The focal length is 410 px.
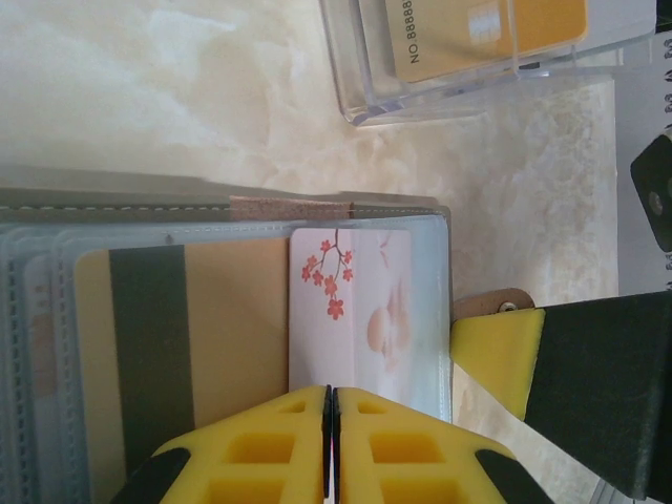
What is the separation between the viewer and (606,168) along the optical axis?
1.328ft

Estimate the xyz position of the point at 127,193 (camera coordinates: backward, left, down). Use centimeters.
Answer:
(-8.1, 4.0, -1.2)

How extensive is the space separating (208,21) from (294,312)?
0.070 meters

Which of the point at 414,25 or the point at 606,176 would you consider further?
the point at 606,176

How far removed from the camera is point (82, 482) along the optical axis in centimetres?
7.0

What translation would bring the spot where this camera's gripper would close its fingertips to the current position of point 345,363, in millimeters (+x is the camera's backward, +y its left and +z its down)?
(-14, -4, -6)

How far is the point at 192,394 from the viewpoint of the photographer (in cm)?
8.3

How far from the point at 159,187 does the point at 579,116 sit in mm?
355

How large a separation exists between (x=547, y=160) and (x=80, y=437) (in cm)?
28.9

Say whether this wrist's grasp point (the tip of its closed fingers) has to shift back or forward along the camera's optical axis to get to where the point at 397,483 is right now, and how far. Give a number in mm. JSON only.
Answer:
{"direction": "back", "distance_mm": 36}

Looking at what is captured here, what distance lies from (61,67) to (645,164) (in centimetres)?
19.6

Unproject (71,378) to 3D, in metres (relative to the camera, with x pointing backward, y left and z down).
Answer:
(-0.069, 0.043, 0.021)

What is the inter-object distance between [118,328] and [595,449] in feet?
0.428

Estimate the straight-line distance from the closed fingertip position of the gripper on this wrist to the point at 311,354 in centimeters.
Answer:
1.4

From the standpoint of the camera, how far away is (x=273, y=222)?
4.02 inches

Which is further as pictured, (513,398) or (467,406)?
(467,406)

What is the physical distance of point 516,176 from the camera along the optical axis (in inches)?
9.00

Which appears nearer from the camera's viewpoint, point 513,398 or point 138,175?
point 138,175

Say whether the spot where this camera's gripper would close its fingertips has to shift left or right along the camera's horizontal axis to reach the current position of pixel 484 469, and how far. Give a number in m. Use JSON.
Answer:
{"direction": "right", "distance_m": 0.021}

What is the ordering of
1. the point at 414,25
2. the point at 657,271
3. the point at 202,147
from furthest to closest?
the point at 657,271
the point at 414,25
the point at 202,147

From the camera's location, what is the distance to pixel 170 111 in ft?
0.286

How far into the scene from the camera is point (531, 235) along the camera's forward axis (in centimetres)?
24.8

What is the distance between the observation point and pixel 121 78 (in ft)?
0.262

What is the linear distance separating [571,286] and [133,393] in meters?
0.325

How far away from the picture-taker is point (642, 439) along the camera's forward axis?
0.114 metres

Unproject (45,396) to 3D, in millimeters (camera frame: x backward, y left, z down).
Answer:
(-66, 46, 23)

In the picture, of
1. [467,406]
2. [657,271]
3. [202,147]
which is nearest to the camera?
[202,147]
